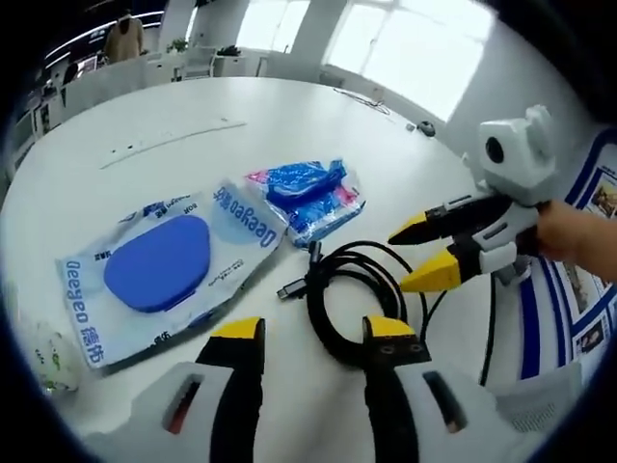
Prompt: I want to know how far the wipes pack at 169,265 is from the camera. Report lengths in metres. Number only.
Response: 0.128

Prompt: I need to know: is the point at 245,308 nearer the camera than the point at 341,110 is? Write 1 for yes and 0 for no.
Response: 1

Prompt: The point at 378,255 and the point at 325,163: which one is nearer to the camera?
Response: point at 378,255

Prompt: Calculate the distance from the point at 230,130 to the wipes pack at 169,265. Report lengths in metres. Number only.
Response: 0.283

Prompt: What distance separates the point at 230,130 from the camera in metres? Number only.
Response: 0.316

Prompt: i need the depth for the point at 288,331
Report lengths in metres. Number only.
Response: 0.141

Prompt: Please tell me the depth of the point at 395,266 as seen from the camera. Report lengths in metres. Number only.
Response: 0.224

